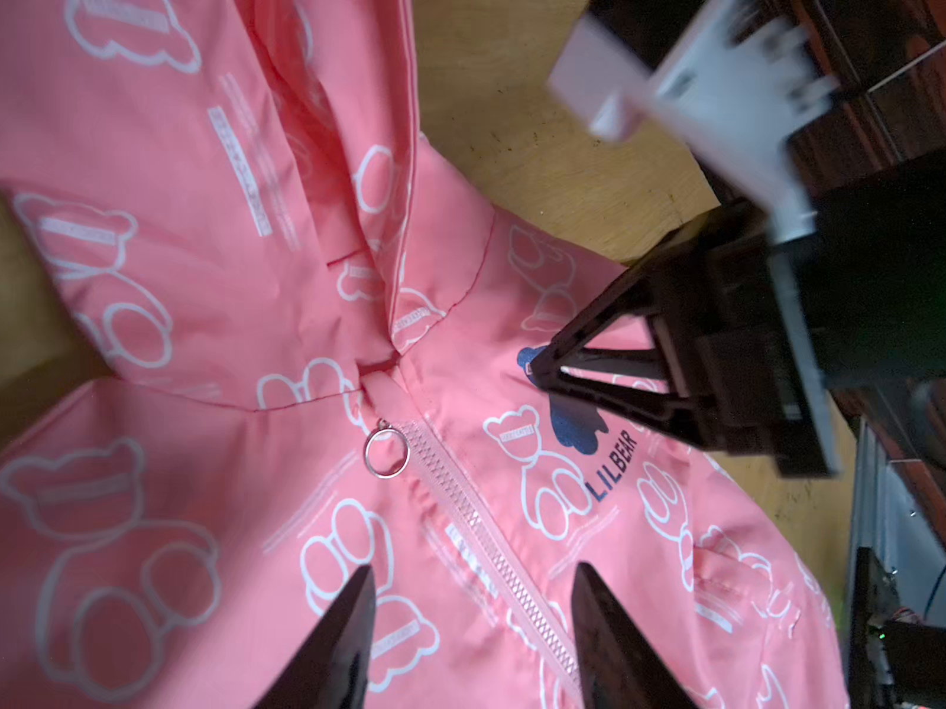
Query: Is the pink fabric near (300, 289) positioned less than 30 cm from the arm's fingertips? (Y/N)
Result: Y.
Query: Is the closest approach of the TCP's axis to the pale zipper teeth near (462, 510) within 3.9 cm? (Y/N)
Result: N.
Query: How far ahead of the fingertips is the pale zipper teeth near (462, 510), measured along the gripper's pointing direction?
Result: 6.5 cm.
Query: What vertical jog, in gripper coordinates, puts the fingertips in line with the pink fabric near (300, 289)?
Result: Up 3.7 cm.
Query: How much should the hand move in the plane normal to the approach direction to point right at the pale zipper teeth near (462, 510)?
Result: Right 0.2 cm, down 5.0 cm.
